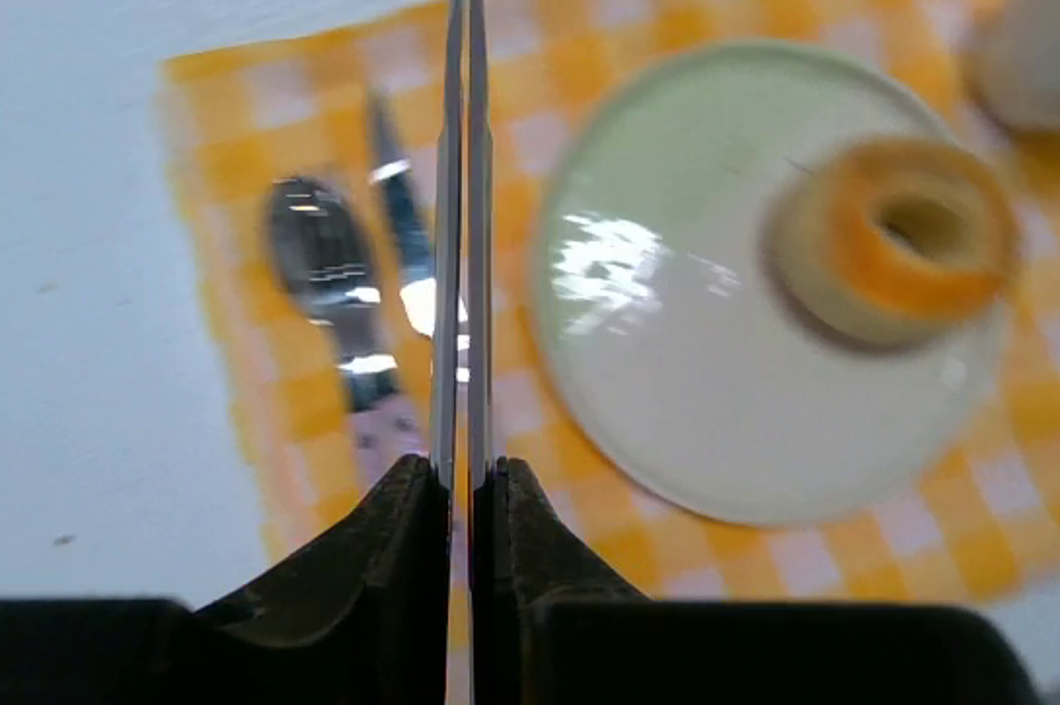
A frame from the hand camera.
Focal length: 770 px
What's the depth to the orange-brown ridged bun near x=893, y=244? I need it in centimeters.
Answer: 29.5 centimeters.
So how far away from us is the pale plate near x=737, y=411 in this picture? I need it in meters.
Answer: 0.327 meters.
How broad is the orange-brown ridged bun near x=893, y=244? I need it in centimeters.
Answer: 9.0 centimeters.
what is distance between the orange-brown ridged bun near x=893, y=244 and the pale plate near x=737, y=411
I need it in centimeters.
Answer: 8.9 centimeters.
